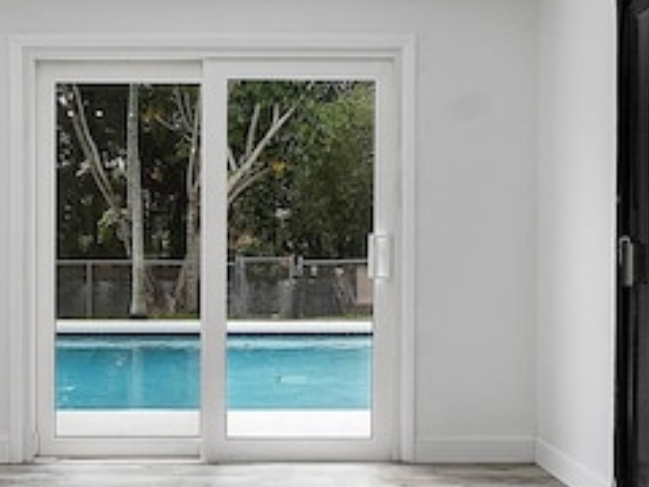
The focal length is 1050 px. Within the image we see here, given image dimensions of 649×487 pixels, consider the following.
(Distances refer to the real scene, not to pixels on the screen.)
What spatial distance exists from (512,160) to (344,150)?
2.66 ft

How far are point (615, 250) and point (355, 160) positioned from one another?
4.71 feet

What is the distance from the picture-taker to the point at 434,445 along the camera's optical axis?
206 inches

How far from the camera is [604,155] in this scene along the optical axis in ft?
14.4

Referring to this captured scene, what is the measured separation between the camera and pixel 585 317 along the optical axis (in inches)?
182

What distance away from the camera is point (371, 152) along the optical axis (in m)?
5.26

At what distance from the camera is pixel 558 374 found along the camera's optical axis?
4.98 metres

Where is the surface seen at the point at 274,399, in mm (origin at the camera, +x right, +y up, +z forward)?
(-257, -775, 5258)

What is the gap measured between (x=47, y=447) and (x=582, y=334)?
2607 millimetres

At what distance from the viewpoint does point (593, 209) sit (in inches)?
178

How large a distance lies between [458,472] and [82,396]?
6.13 ft

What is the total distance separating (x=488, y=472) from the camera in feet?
16.5

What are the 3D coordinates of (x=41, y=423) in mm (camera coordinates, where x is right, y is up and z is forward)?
(-1411, -897, 5142)

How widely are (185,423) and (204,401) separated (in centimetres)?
22

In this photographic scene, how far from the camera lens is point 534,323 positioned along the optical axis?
5283 mm

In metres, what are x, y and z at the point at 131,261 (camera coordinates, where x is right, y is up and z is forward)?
(-0.96, -0.09, 5.16)

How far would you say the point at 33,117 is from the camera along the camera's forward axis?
16.7ft

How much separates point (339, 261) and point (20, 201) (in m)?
1.59
